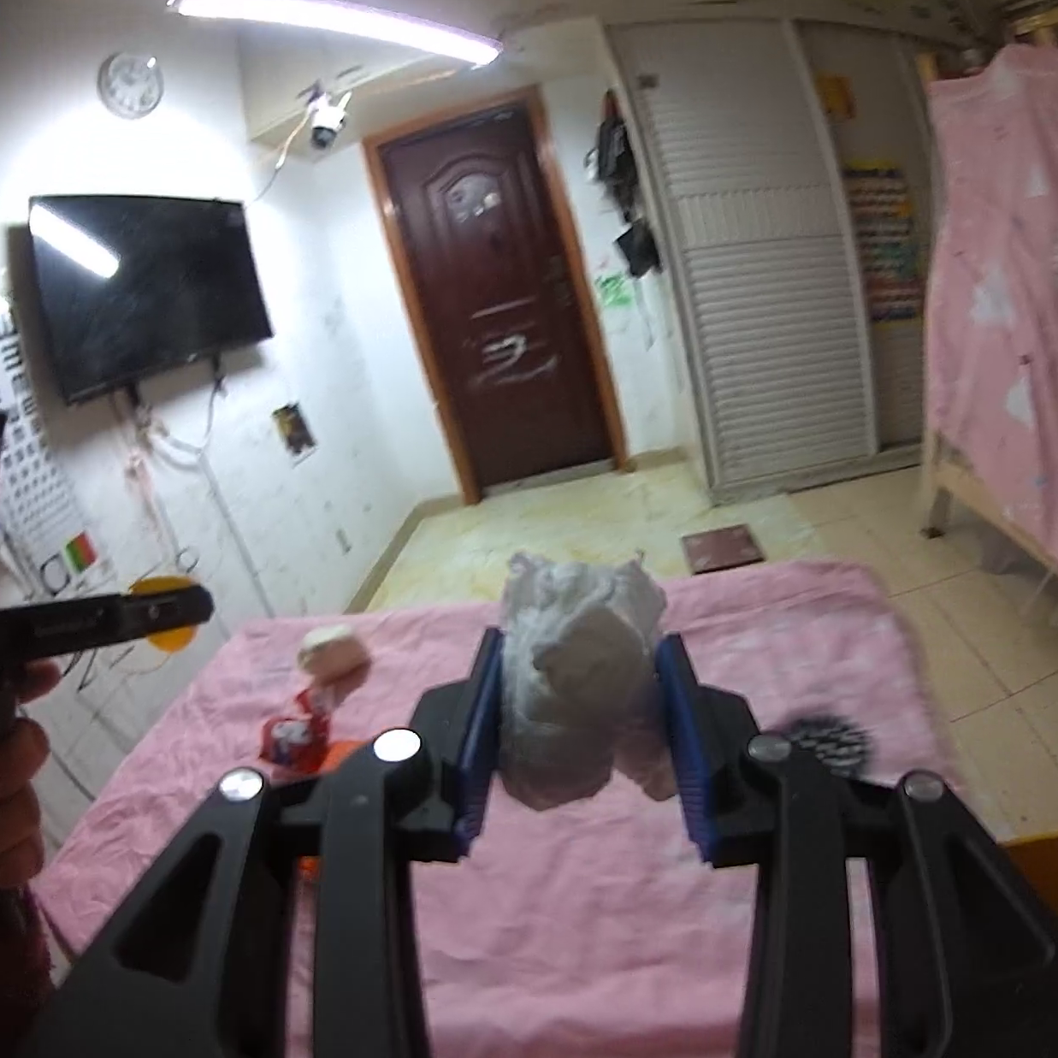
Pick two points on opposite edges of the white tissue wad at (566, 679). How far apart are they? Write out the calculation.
True size ≈ 3.1 cm
Edge pixels: (504, 682), (654, 675)
Apparent size = √((654 - 504)² + (682 - 675)²) = 150 px
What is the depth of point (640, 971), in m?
0.146
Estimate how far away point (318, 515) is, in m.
1.859
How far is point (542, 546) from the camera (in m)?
2.189
